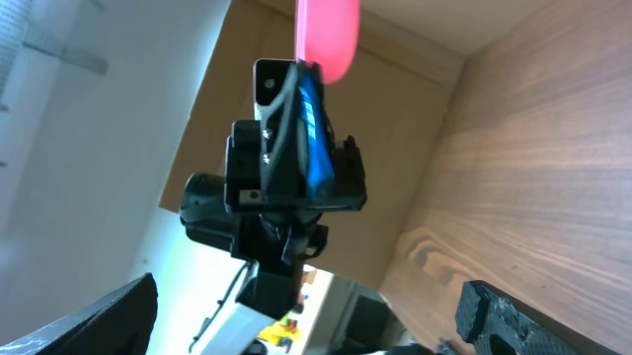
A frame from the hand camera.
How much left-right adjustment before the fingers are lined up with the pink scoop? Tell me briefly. Should be 0.008m right.
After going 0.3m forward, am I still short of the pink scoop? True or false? False.
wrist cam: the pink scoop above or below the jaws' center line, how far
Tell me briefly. Move 0.078m up.
